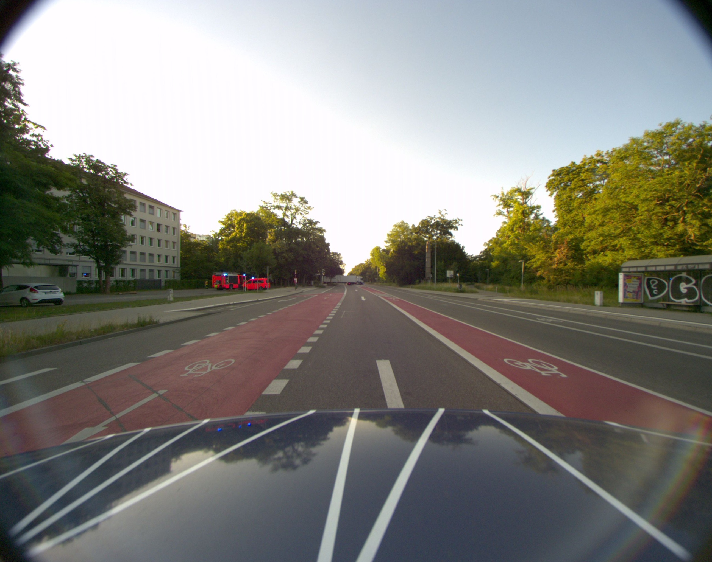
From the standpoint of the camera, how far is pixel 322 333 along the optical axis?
317 inches

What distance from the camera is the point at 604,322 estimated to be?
36.3 feet

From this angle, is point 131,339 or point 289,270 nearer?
point 131,339

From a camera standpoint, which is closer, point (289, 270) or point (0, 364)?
point (0, 364)

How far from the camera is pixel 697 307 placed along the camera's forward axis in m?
13.2

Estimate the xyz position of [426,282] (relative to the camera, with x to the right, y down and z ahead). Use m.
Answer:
(15.03, -0.28, 54.67)

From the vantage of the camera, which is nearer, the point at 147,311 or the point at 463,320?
the point at 463,320

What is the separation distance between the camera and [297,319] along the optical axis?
1126 cm

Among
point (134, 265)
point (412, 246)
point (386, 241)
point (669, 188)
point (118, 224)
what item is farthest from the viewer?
point (386, 241)

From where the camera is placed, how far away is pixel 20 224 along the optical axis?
1293 centimetres

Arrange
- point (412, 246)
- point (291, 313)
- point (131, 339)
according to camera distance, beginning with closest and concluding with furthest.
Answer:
1. point (131, 339)
2. point (291, 313)
3. point (412, 246)

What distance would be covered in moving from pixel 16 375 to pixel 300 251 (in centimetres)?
4967

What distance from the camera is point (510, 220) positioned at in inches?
1822

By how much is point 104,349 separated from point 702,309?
1008 inches

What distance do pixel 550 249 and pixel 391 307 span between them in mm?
28080

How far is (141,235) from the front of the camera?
48181mm

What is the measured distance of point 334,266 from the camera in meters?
78.2

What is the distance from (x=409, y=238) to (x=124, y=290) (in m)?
60.4

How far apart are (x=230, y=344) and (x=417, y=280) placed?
5802 cm

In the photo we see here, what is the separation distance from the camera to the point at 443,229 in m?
64.9

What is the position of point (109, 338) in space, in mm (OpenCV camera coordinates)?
(-7627, 1677, 7697)

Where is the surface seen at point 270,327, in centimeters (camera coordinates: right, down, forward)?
(-321, 162, 924)

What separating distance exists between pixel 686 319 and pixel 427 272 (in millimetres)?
53592
